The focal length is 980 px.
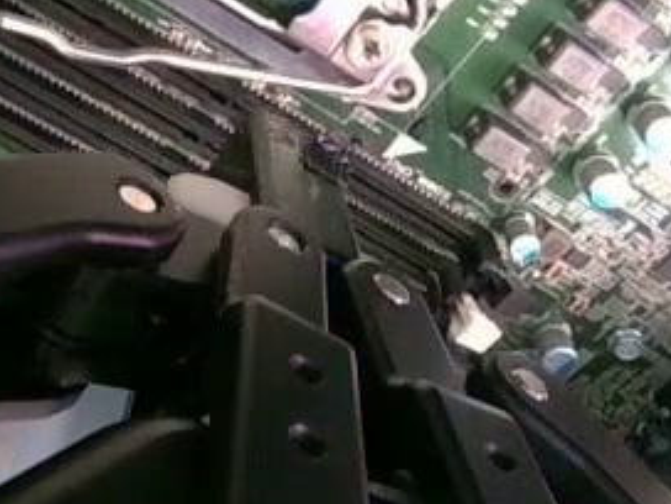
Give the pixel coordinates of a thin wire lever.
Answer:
(159, 58)

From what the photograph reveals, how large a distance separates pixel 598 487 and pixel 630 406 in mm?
142

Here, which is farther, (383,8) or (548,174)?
(548,174)

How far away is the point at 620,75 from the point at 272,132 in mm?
78

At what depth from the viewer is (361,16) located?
7.06 inches

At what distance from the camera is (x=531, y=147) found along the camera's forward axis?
20.2 cm

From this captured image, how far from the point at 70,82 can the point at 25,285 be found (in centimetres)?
9.6

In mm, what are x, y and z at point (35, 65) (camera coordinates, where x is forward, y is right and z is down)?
(183, -58, -36)

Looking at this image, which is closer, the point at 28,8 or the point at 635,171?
the point at 28,8

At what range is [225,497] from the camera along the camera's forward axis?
2.90 inches

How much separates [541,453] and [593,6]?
0.097 m

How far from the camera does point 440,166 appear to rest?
0.204 meters

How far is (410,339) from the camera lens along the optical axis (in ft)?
0.386

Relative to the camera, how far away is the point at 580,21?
182 mm

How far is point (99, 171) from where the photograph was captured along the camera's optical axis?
0.357ft

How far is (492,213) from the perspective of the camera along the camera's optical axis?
211 mm

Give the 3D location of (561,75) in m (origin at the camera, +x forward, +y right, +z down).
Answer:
(0.186, 0.041, -0.033)

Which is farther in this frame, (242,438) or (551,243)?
(551,243)
